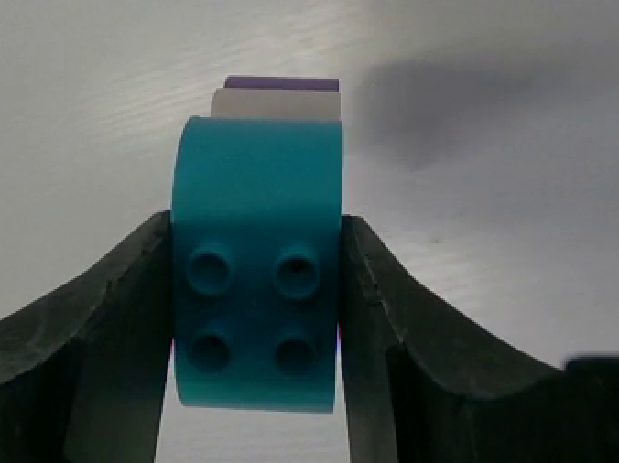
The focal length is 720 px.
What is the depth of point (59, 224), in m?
0.32
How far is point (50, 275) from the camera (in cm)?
32.6
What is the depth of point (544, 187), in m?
0.24
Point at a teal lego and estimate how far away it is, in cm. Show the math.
Location: (259, 182)
Edge pixels: (250, 407), (260, 120)
Apparent size = sqrt((260 - 250)^2 + (407 - 120)^2) = 287 px
Actual size ≈ 5.7 cm
Depth = focal length * actual size / apparent size = 720 * 5.7 / 287 = 14.3 cm
